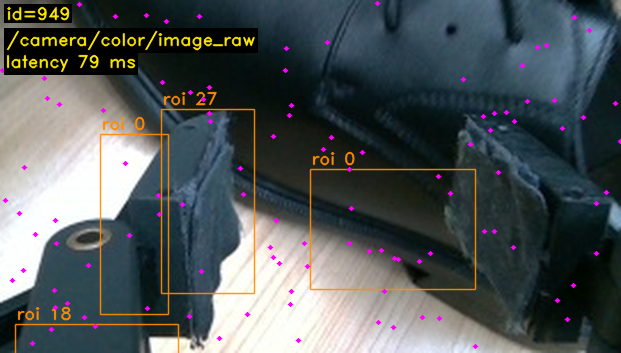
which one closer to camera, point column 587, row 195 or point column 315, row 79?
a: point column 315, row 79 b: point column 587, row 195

b: point column 587, row 195

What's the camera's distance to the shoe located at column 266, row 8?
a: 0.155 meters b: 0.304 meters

a: 0.155 meters

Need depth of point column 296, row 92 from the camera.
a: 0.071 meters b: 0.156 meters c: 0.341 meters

b: 0.156 meters

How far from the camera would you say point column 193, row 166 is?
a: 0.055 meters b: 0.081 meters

b: 0.081 meters

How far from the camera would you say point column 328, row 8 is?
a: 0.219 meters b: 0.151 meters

b: 0.151 meters

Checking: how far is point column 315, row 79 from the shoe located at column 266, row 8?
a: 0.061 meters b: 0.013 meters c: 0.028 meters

c: 0.028 meters

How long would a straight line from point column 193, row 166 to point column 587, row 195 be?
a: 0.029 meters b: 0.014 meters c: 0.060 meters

c: 0.060 meters

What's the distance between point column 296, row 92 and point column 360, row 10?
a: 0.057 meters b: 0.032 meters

b: 0.032 meters

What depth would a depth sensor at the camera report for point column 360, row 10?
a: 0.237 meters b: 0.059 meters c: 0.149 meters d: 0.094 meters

c: 0.149 meters

